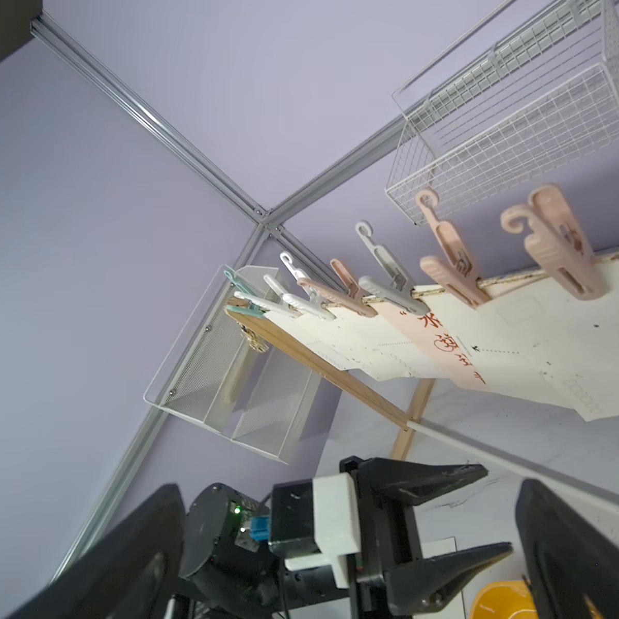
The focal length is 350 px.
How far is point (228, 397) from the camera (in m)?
0.652
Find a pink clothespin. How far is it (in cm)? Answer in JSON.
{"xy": [456, 276], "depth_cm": 20.0}
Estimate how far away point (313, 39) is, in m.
0.521
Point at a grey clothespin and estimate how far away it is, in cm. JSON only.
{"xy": [394, 293], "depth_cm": 24.4}
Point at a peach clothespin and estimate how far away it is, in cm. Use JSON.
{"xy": [559, 248], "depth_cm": 14.9}
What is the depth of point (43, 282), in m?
0.616
